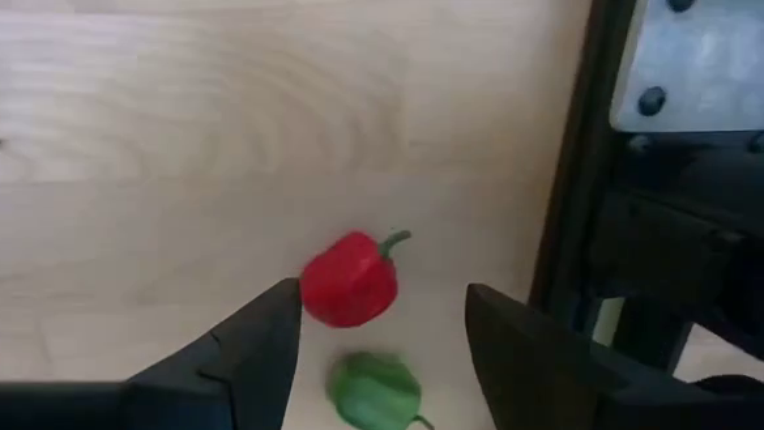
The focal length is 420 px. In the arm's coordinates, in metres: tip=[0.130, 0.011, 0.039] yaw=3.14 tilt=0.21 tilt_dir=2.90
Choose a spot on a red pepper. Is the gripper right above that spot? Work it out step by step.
Red pepper: pixel (348, 280)
Going straight down, the gripper lands at: (352, 225)
Offset right in the picture ≈ -0.005 m
Offset up in the picture ≈ -0.013 m
Picture right, in the arm's axes = (cos(yaw), sin(yaw)) = (cos(3.14), sin(3.14)) = (-1.000, 0.002)
Picture up, in the arm's axes = (-sin(yaw), cos(yaw)) = (-0.002, -1.000)
Move = offset right × picture right + offset up × picture up = -0.005 × (-1.000, 0.002) + (-0.013) × (-0.002, -1.000) = (0.005, 0.013) m
Goal = tip + move = (0.130, 0.011) + (0.005, 0.013) = (0.135, 0.024) m
Distance to move = √(0.005² + 0.013²) = 0.014 m
Lined up (within 0.02 m)? 0.014 < 0.02, so yes
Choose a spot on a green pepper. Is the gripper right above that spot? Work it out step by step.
Green pepper: pixel (374, 384)
Going straight down, the gripper lands at: (352, 225)
Offset right in the picture ≈ 0.005 m
Offset up in the picture ≈ -0.060 m
Picture right, in the arm's axes = (cos(yaw), sin(yaw)) = (cos(3.14), sin(3.14)) = (-1.000, 0.002)
Picture up, in the arm's axes = (-sin(yaw), cos(yaw)) = (-0.002, -1.000)
Move = offset right × picture right + offset up × picture up = 0.005 × (-1.000, 0.002) + (-0.060) × (-0.002, -1.000) = (-0.005, 0.060) m
Goal = tip + move = (0.130, 0.011) + (-0.005, 0.060) = (0.125, 0.071) m
Distance to move = √((-0.005)² + 0.060²) = 0.060 m
Lined up (within 0.02 m)? 0.060 ≥ 0.02, so no
